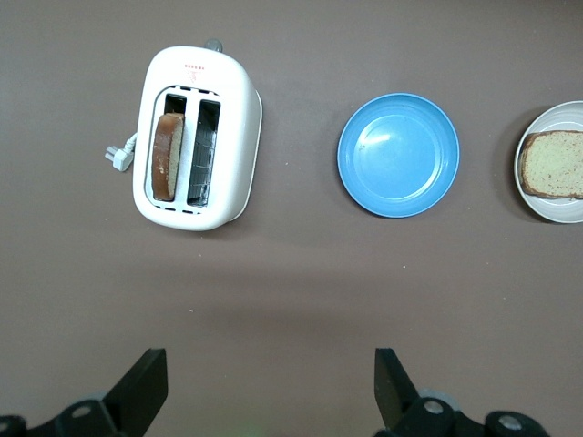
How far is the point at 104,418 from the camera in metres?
0.101

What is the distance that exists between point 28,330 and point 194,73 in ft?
1.813

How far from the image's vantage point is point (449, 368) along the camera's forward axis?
64.3cm

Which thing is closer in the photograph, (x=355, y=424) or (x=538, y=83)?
(x=538, y=83)

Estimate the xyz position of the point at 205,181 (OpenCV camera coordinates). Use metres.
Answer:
(-0.131, -0.060, 0.519)

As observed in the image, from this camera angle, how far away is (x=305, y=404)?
64.8 cm

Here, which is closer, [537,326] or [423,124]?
[423,124]

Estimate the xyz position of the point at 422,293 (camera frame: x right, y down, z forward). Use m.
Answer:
(0.226, 0.127, 0.624)

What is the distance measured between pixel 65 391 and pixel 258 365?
1.174 ft

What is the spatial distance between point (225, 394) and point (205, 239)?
290mm

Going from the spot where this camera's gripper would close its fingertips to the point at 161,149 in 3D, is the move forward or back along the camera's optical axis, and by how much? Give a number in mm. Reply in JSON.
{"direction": "forward", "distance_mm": 227}

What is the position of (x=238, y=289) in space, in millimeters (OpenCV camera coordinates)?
(-99, 117, 619)

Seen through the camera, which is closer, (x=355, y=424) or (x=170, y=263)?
(x=170, y=263)

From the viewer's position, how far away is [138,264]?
611 millimetres

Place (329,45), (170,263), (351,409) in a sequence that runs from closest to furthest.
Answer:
(329,45) → (170,263) → (351,409)

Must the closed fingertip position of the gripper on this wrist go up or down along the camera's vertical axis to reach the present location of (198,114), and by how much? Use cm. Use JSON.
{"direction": "up", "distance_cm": 19.4}

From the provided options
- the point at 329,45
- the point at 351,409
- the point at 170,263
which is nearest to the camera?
the point at 329,45

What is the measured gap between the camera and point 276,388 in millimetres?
643

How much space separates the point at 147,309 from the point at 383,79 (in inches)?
22.24

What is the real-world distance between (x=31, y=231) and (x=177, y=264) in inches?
10.05

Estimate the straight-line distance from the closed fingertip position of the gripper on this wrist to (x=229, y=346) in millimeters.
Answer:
506

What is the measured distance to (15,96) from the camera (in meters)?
0.573

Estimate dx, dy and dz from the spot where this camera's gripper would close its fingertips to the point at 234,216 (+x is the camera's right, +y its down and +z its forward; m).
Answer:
(-0.082, -0.071, 0.376)

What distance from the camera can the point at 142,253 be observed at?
0.608 meters

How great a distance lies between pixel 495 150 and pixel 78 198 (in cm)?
71.0

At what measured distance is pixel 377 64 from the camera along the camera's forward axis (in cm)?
57.5

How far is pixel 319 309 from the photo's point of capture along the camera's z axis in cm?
62.5
